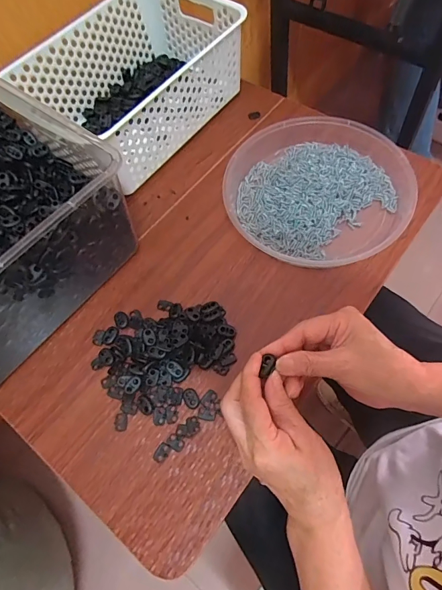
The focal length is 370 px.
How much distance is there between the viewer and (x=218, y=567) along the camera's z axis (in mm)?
778

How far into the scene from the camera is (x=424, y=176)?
47.5 cm

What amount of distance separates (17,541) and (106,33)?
2.543 ft

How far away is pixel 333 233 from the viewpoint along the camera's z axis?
465 mm

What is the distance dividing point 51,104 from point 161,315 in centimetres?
37.6

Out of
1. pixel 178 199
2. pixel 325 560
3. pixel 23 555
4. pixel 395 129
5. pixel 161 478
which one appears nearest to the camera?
pixel 325 560

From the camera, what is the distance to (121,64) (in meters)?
0.62

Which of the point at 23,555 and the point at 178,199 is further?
the point at 23,555

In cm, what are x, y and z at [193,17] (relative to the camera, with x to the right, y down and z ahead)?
(-4.0, -42.6, 57.8)

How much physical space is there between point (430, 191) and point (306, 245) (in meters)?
0.19

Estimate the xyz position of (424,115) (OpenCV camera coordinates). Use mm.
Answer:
(519, -456, 911)

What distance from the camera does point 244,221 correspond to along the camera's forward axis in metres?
0.49

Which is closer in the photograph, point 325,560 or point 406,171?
point 325,560

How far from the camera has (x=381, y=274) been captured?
430mm

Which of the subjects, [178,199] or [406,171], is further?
[178,199]

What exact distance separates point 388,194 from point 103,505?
18.94 inches

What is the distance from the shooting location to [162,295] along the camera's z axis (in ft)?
1.51

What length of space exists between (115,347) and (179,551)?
0.687 feet

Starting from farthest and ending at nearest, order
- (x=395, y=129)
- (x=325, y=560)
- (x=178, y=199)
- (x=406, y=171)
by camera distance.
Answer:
(x=395, y=129) → (x=178, y=199) → (x=406, y=171) → (x=325, y=560)

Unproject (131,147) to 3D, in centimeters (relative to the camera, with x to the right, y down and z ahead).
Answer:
(-11.0, -18.5, 47.8)

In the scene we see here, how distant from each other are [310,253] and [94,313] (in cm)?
27.4

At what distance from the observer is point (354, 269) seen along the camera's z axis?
0.44 m

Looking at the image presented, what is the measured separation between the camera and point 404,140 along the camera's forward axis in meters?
0.98
